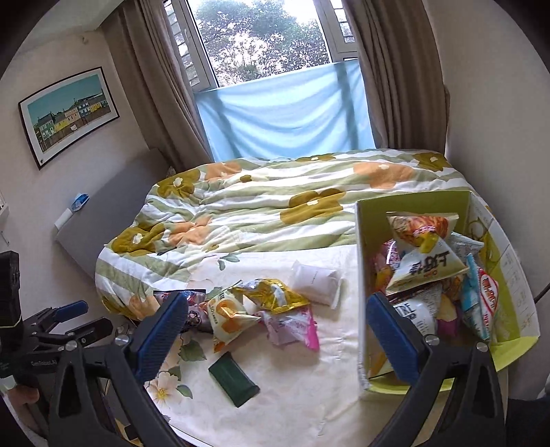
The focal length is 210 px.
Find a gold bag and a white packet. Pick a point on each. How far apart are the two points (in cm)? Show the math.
Gold bag: at (271, 296), depth: about 31.6 cm
White packet: at (314, 278), depth: about 35.5 cm
Gap across the image: about 7.7 cm
Depth gap = 35.5 - 31.6 = 3.9 cm
Straight-line distance = sqrt(gap across the image^2 + depth gap^2) = sqrt(7.7^2 + 3.9^2) = 8.6 cm
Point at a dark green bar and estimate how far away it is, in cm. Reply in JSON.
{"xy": [234, 379], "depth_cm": 27.2}
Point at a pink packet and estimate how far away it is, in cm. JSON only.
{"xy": [292, 326], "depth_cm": 29.3}
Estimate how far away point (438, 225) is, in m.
0.204
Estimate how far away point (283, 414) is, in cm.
21.7
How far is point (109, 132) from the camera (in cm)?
99.6
